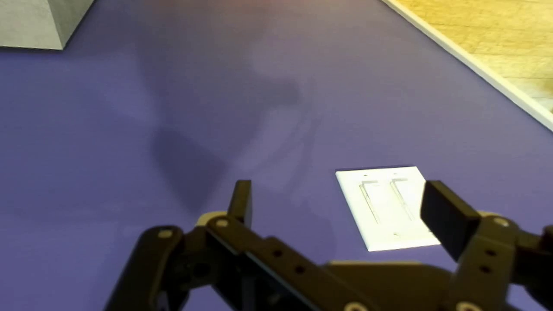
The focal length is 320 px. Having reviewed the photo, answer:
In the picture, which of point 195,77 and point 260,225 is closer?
point 260,225

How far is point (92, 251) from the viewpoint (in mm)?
326

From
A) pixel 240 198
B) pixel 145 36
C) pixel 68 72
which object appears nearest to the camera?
pixel 240 198

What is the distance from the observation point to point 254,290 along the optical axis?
0.10 m

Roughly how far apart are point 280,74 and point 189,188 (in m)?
0.31

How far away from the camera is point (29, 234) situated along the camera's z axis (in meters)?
0.33

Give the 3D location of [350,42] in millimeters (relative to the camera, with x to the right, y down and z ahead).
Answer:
(167, -270, 743)

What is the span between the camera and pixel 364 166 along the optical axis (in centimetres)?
45.7

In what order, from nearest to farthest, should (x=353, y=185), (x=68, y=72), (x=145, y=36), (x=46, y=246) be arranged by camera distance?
(x=46, y=246)
(x=353, y=185)
(x=68, y=72)
(x=145, y=36)

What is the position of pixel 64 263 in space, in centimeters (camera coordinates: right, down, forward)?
(-21.2, 10.6, 31.4)

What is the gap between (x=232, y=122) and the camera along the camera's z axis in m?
0.49

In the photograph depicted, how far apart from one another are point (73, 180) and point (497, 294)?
42.7cm

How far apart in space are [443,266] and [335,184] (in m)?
0.16

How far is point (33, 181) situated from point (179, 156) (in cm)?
16.6

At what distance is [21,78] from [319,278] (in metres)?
0.61

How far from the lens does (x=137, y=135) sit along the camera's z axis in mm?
445

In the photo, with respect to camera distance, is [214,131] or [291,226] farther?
[214,131]

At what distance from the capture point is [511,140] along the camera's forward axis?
0.53 m

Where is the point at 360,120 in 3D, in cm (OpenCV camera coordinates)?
(13.8, -6.2, 53.3)

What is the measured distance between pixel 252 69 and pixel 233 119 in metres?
0.16

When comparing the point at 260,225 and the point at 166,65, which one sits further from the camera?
the point at 166,65

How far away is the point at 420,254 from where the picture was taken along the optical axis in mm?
360

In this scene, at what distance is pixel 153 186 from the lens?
0.39 m
